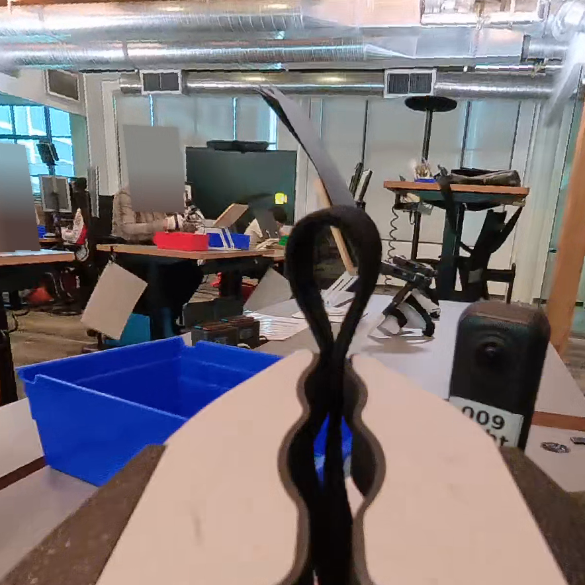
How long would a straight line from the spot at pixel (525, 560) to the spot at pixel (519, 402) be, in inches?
~8.3 in
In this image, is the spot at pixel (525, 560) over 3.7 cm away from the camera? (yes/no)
yes
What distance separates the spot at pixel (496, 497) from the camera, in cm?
~7.6 cm
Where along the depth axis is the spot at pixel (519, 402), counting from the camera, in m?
~0.256 m
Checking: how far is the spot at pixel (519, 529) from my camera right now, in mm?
~70 mm
